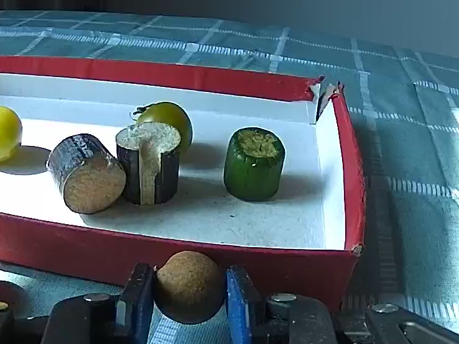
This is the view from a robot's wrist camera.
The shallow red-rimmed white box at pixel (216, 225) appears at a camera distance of 0.24 m.
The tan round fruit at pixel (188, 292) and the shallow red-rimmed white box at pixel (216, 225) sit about 0.10 m from each other.
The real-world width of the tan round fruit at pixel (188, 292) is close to 0.02 m.
